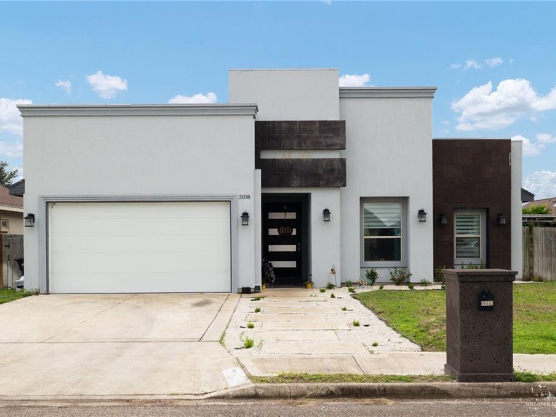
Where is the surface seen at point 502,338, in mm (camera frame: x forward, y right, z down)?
(5496, 2477, 1440)

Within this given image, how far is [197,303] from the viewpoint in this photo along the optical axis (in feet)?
36.7

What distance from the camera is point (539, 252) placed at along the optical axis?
15.1 metres

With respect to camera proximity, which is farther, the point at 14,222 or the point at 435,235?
the point at 14,222

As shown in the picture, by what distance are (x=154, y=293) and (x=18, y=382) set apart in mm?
7159

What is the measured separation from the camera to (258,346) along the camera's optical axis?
7132mm

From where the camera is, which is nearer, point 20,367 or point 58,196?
point 20,367

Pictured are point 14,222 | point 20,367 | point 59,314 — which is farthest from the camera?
point 14,222

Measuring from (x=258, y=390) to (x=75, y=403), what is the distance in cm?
189

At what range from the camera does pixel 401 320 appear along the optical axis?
8.84 m

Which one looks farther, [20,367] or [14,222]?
[14,222]

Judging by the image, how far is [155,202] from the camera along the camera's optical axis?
12.9 metres

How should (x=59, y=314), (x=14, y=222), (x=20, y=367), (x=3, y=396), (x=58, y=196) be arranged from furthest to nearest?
(x=14, y=222)
(x=58, y=196)
(x=59, y=314)
(x=20, y=367)
(x=3, y=396)

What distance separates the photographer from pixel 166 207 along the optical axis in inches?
509

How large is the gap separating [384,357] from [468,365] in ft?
4.02

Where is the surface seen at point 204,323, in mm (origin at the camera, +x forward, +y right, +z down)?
(8991, -1338, 2093)

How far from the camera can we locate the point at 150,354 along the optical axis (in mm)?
6806

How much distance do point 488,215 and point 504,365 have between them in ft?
33.3

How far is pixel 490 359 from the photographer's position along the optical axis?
547 centimetres

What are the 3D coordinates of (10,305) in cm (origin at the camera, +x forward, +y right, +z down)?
(1098, -601, 219)

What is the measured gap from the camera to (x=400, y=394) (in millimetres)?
5281

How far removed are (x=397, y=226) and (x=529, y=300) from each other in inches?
174

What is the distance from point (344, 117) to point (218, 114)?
3.68 m
